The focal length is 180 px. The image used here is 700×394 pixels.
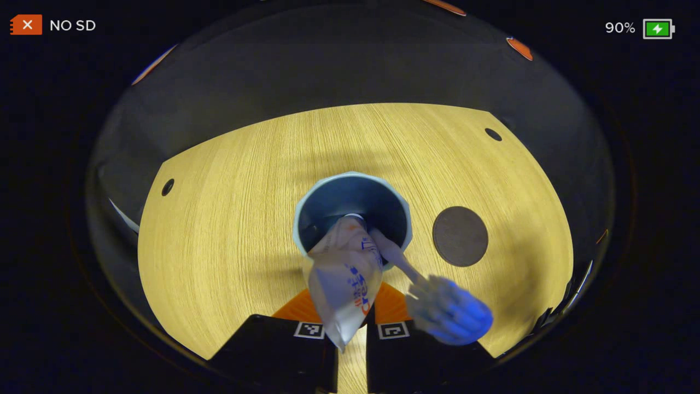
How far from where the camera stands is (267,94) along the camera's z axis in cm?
24.8

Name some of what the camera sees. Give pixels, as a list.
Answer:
- white toothpaste tube (344,273)
- pale blue cup (350,202)
- dark round coaster (460,236)
- toothbrush (445,314)
- wooden desktop (229,246)
